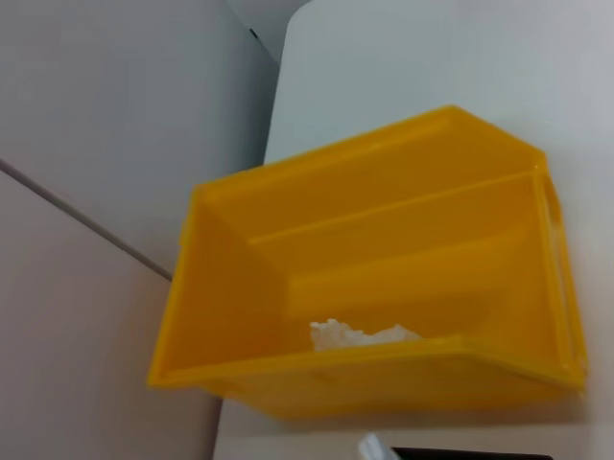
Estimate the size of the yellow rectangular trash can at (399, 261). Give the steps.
Physical size ≈ 22.8 cm
Endpoints: (175, 272), (566, 253)
Size in the image = sqrt((566 - 175)^2 + (272 - 253)^2) = 391 px
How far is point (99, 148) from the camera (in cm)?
41.9
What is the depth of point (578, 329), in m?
0.308
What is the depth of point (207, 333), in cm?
36.7
